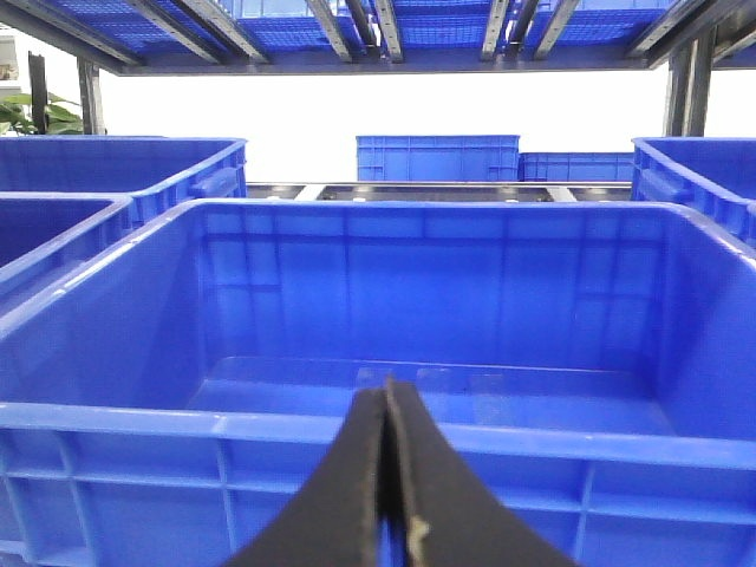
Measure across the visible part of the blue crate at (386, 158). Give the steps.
Actual size ≈ 41.8 cm
Opposite edges: (358, 158), (517, 158)
Size in pixels = 517 − 358 = 159 px
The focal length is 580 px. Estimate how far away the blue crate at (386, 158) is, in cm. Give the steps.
Depth = focal length × actual size ÷ size in pixels = 580 × 41.8 ÷ 159 = 152.5 cm
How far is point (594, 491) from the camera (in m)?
0.217
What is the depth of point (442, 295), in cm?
52.4
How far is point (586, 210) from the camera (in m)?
0.486
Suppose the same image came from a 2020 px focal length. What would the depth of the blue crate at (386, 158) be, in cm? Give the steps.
Depth = focal length × actual size ÷ size in pixels = 2020 × 41.8 ÷ 159 = 531.0 cm
